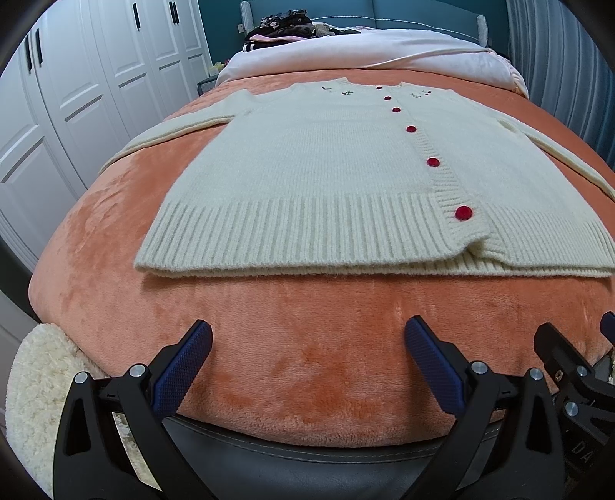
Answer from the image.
Give me the range from the camera to the spot at <321, 70>. Measure in cm.
Answer: It's 75.4 centimeters away.
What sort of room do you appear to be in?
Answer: It looks like a bedroom.
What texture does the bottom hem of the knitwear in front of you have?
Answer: Vertical knitted ribbing
please estimate depth for the spot at <263, 362>
Measure in cm.
Answer: It's about 10.9 centimeters away.
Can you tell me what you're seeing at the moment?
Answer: A cream knitted garment with red buttons is spread out on a bed with an orange cover, with white cupboard doors to the left and dark gripper fingers in the foreground.
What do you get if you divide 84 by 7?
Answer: 84 divided by 7 is 12.
Can you tell if the spot at <280, 75> is closer to the camera than the spot at <243, 96>?
Answer: nope
Compared with the cardigan at <327, 169>, is the orange blanket at <268, 346> closer to the camera?
Answer: yep
